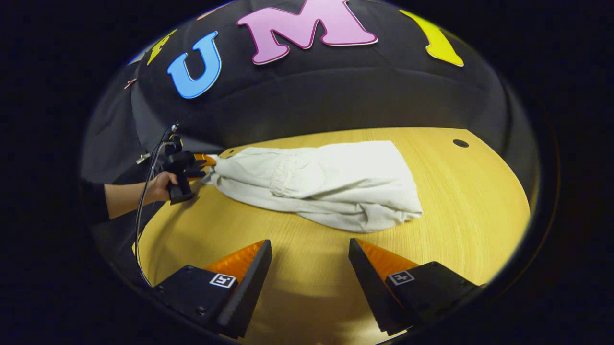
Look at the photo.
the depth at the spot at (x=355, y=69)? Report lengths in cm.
31.0 cm.
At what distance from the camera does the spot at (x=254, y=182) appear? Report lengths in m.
0.324 m.
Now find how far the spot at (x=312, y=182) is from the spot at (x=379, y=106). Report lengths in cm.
36.5 cm.
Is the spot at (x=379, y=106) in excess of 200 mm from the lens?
Yes.
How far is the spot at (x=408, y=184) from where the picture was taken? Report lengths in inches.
8.5 in.
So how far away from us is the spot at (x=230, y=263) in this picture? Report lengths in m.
0.093 m.
